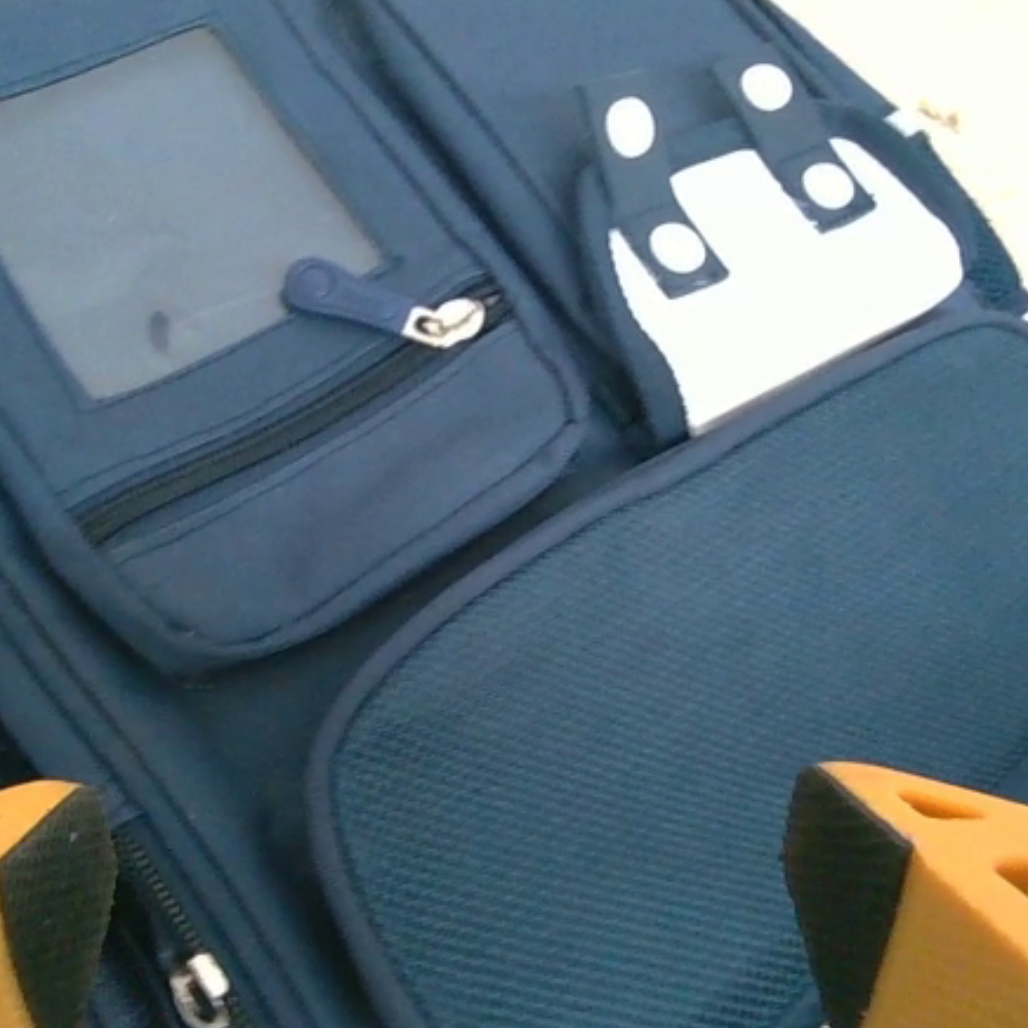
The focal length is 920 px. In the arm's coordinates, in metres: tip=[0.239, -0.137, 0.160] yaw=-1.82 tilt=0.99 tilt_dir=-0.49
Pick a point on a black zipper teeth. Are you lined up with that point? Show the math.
Black zipper teeth: at (350, 399)
Spot straight below the gripper: (296, 870)
Offset right in the picture ≈ 0.006 m
Offset up in the picture ≈ 0.095 m
Picture right, in the arm's axes = (cos(yaw), sin(yaw)) = (cos(-1.82), sin(-1.82)) = (-0.247, -0.969)
Picture up, in the arm's axes = (-sin(yaw), cos(yaw)) = (0.969, -0.247)
Move = offset right × picture right + offset up × picture up = 0.006 × (-0.247, -0.969) + 0.095 × (0.969, -0.247) = (0.091, -0.029) m
Target = tip + move = (0.239, -0.137) + (0.091, -0.029) = (0.330, -0.166) m
Distance to move = √(0.091² + (-0.029)²) = 0.096 m
Lined up (within 0.02 m)? 0.096 ≥ 0.02, so no
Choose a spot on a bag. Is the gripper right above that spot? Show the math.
Bag: at (265, 300)
Spot straight below the gripper: (296, 870)
Offset right in the picture ≈ -0.014 m
Offset up in the picture ≈ 0.121 m
Picture right, in the arm's axes = (cos(yaw), sin(yaw)) = (cos(-1.82), sin(-1.82)) = (-0.247, -0.969)
Picture up, in the arm's axes = (-sin(yaw), cos(yaw)) = (0.969, -0.247)
Move = offset right × picture right + offset up × picture up = -0.014 × (-0.247, -0.969) + 0.121 × (0.969, -0.247) = (0.121, -0.016) m
Target = tip + move = (0.239, -0.137) + (0.121, -0.016) = (0.360, -0.153) m
Distance to move = √(0.121² + (-0.016)²) = 0.122 m
Lined up (within 0.02 m)? 0.122 ≥ 0.02, so no
